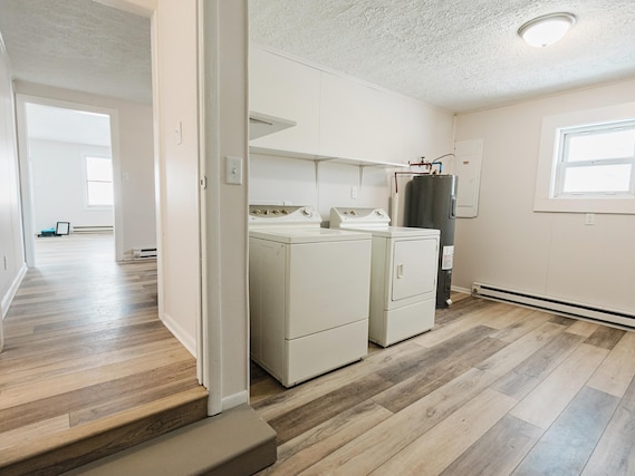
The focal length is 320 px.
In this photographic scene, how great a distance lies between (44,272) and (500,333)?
15.6 feet

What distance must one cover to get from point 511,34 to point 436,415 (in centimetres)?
253

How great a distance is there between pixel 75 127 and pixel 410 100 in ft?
20.5

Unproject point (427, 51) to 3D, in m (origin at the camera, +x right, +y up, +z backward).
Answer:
(0.87, 1.46, -2.50)

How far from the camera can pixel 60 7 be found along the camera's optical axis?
7.06 feet

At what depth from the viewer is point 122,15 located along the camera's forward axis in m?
2.24

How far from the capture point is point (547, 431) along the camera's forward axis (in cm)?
159

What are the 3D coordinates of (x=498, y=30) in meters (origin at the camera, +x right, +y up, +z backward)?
(1.24, 1.42, -2.17)

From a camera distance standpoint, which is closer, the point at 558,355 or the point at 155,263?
the point at 558,355

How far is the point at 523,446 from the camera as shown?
1492 millimetres

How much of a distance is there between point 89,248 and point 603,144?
23.6 ft

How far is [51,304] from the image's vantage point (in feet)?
8.05

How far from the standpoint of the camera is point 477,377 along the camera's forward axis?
2.09 metres

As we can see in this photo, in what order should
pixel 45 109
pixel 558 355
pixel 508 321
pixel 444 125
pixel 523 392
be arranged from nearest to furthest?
1. pixel 523 392
2. pixel 558 355
3. pixel 508 321
4. pixel 444 125
5. pixel 45 109

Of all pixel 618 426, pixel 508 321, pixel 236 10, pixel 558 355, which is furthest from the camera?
pixel 508 321

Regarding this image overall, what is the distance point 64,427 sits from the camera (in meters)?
1.15

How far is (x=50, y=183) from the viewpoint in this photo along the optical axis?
7.65 m

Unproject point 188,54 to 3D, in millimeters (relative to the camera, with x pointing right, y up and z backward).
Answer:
(-624, 889, -1546)

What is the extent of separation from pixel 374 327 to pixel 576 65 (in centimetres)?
276

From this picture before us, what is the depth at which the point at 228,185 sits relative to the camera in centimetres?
140

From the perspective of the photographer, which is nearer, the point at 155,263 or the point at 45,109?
the point at 155,263

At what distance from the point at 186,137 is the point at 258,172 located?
3.53 feet

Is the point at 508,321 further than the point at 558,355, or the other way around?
the point at 508,321
